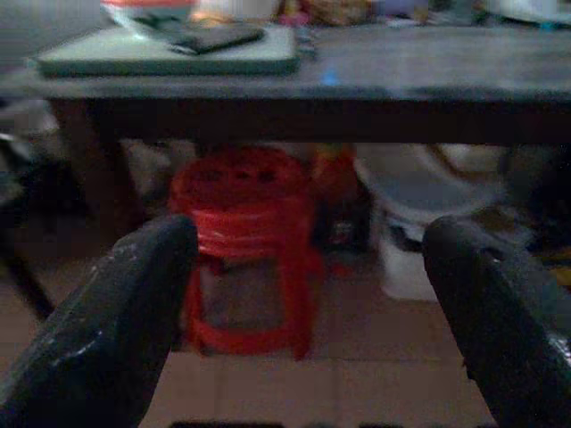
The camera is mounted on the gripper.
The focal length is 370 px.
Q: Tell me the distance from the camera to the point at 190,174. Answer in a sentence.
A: As far as I can tell, the point at 190,174 is 0.776 m from the camera.
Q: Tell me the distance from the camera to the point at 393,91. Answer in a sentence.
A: As far as I can tell, the point at 393,91 is 0.463 m from the camera.
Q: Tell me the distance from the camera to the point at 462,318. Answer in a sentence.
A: As far as I can tell, the point at 462,318 is 0.084 m from the camera.
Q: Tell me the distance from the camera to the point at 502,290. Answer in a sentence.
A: As far as I can tell, the point at 502,290 is 0.069 m from the camera.
